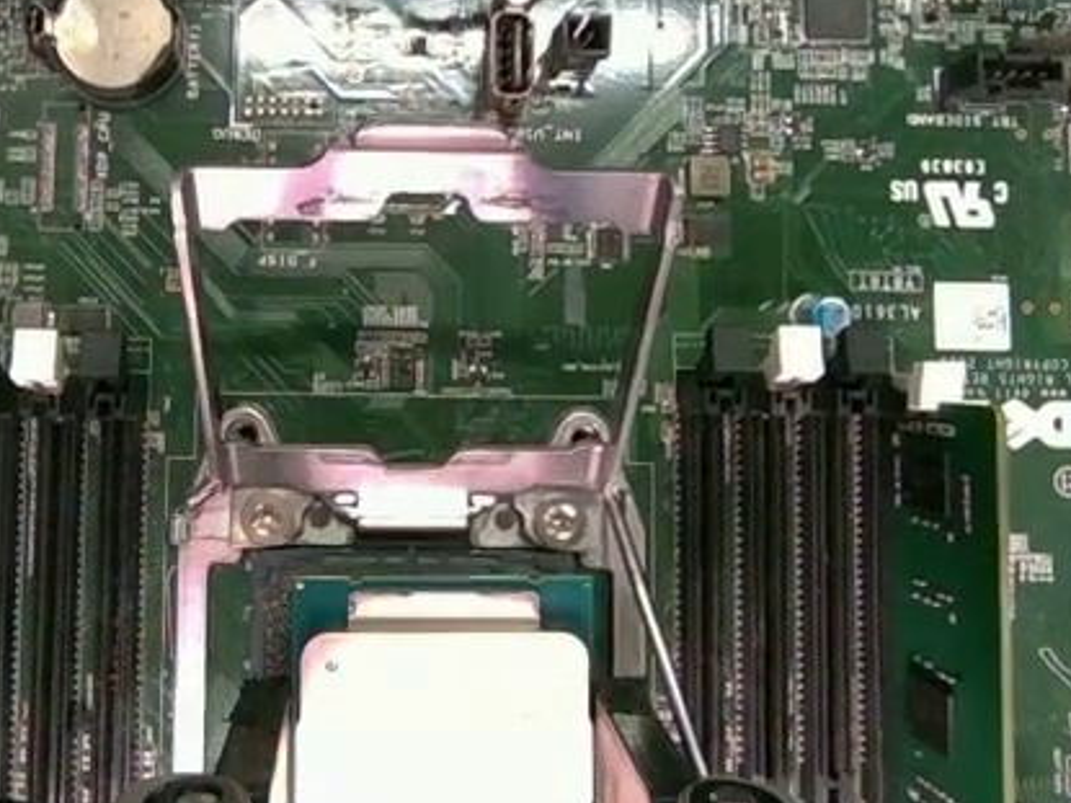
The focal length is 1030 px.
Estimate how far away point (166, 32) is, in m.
0.17
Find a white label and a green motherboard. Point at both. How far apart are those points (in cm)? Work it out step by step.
White label: pixel (969, 308), depth: about 17.3 cm
Green motherboard: pixel (912, 122), depth: about 17.5 cm
Gap across the image: about 3.3 cm
Depth gap = 17.5 - 17.3 = 0.2 cm
Total distance = sqrt(gap across the image^2 + depth gap^2) = sqrt(3.3^2 + 0.2^2) = 3.3 cm
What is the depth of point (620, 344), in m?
0.17
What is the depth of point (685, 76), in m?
0.17
